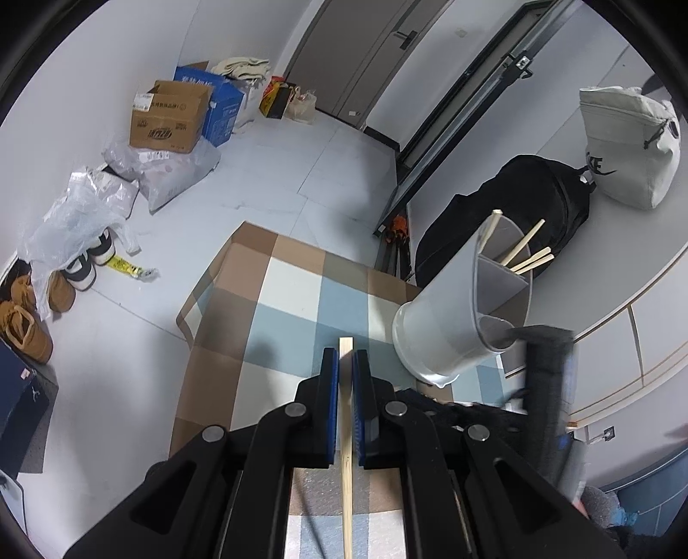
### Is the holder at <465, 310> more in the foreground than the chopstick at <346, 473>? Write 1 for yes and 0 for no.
0

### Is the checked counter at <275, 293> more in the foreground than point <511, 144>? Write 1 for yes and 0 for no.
1

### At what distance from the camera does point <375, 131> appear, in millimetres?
1965 mm

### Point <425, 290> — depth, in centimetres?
26.9 cm

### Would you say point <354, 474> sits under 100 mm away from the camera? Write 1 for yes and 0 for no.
0

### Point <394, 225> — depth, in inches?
43.9 in

